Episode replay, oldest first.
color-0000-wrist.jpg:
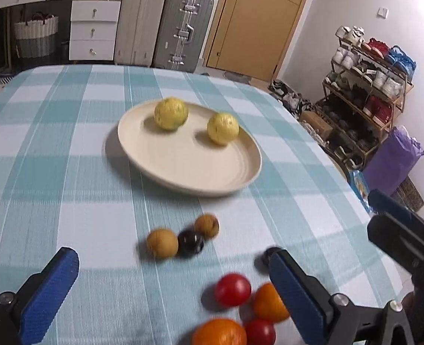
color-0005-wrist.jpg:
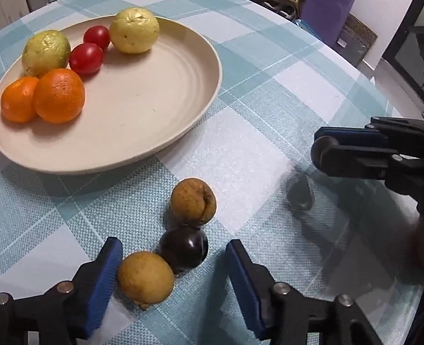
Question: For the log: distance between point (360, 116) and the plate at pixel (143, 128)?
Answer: Close to 9.9 in.

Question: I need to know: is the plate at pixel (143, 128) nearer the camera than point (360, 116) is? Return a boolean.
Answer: true

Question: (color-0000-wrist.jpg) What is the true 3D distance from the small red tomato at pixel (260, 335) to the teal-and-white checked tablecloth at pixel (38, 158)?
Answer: I get 12.3 in.

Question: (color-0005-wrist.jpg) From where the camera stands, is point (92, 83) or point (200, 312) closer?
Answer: Point (200, 312) is closer to the camera.

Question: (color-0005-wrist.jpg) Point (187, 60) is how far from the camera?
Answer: Somewhere near 7.9 in.

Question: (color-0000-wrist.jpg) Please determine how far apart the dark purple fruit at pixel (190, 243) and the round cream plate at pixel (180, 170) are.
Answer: Looks like 4.5 in.

